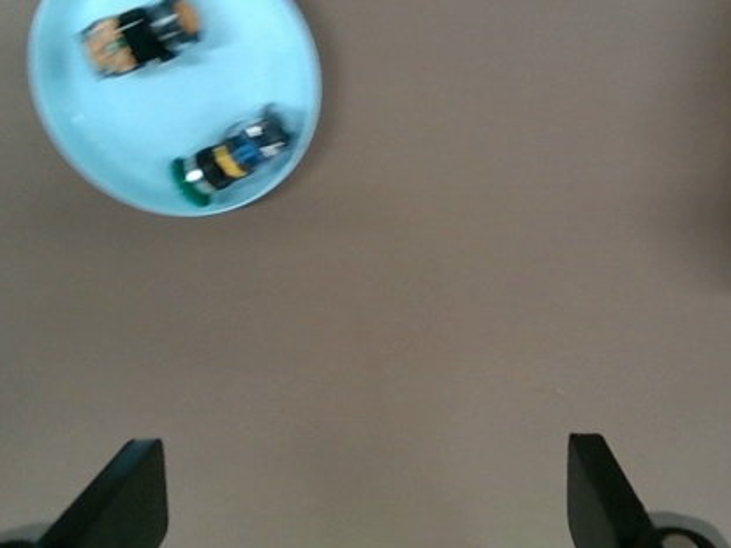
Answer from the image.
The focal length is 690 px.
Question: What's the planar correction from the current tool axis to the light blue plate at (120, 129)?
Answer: 193 mm left, then 77 mm up

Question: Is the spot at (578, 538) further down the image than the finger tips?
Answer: Yes

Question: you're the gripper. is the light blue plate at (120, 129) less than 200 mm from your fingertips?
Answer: No

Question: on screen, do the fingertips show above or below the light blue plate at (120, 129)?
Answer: Below

